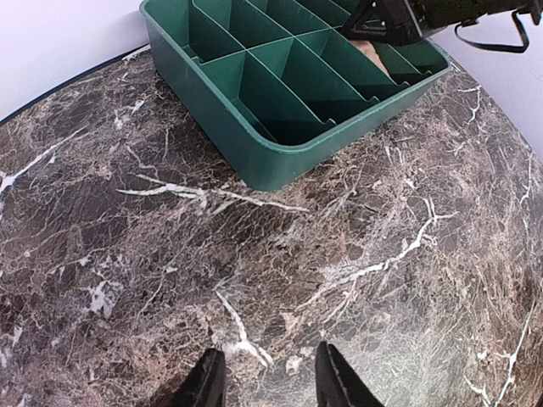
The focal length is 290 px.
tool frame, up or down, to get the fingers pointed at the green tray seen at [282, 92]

Shift up.

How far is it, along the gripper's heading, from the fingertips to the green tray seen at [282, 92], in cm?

About 19.1 cm.

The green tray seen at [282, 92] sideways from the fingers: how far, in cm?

Just about 1.3 cm right.

